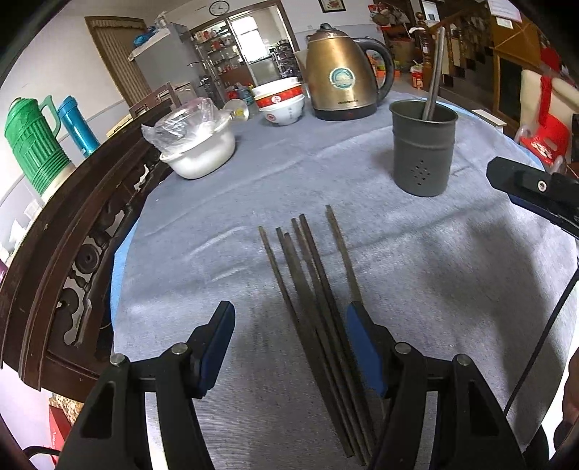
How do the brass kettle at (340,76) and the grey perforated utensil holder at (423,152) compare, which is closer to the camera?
In this photo, of the brass kettle at (340,76) and the grey perforated utensil holder at (423,152), the one closer to the camera is the grey perforated utensil holder.
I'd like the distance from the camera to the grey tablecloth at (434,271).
In this image, the depth of the grey tablecloth at (434,271) is roughly 17.4cm.
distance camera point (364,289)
The estimated depth of point (364,289) from the camera is 18.8cm.
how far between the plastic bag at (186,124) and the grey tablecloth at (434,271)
As the crow flies, the plastic bag at (186,124) to the grey tablecloth at (434,271) is 45.1cm.
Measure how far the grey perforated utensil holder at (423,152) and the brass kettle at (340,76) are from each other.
From the grey perforated utensil holder at (423,152) to the brass kettle at (340,76) it is 29.2cm.
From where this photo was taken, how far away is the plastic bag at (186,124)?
The plastic bag at (186,124) lies at roughly 34.2cm from the camera.
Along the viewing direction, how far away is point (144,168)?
Point (144,168) appears at a camera distance of 51.5cm.
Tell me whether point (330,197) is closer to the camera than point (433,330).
nope
